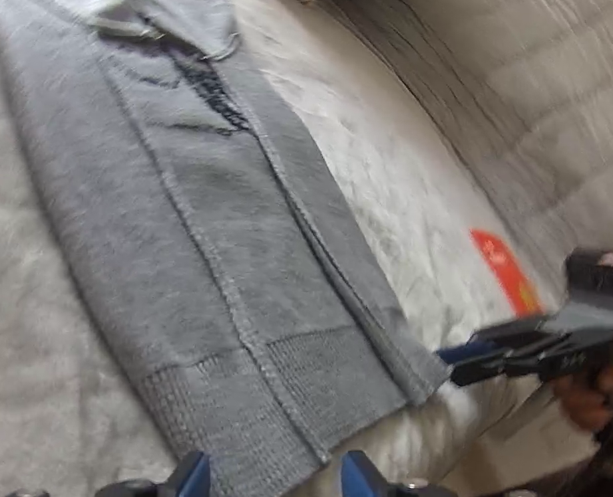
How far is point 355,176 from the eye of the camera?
0.496 metres

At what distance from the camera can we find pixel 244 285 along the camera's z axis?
25.5 cm

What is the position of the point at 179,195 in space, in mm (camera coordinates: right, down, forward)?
(-67, -29, 258)

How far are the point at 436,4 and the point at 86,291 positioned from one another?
1.081m

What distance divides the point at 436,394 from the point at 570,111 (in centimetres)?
77.9

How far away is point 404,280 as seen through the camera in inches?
16.94

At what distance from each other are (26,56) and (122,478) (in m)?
0.235

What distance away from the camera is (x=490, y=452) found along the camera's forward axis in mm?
1092

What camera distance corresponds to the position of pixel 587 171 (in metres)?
0.840

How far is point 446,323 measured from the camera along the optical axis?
444 mm

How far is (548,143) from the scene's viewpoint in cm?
87.6

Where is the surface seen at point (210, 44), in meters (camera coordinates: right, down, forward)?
(-0.089, -0.203, 0.452)

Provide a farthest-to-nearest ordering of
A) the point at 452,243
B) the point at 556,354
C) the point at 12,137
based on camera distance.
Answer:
1. the point at 452,243
2. the point at 556,354
3. the point at 12,137

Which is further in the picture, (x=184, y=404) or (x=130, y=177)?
(x=130, y=177)

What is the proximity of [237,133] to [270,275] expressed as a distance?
0.428 feet

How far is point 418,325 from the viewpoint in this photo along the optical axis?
399 mm

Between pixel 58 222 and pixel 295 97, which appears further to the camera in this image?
pixel 295 97

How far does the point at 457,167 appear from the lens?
886mm

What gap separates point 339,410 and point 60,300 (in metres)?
0.147

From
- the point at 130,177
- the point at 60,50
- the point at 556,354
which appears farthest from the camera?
the point at 556,354

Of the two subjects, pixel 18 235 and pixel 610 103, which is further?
pixel 610 103

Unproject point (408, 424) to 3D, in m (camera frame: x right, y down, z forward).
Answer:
(0.066, 0.109, 0.296)

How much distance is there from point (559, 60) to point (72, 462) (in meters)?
1.076
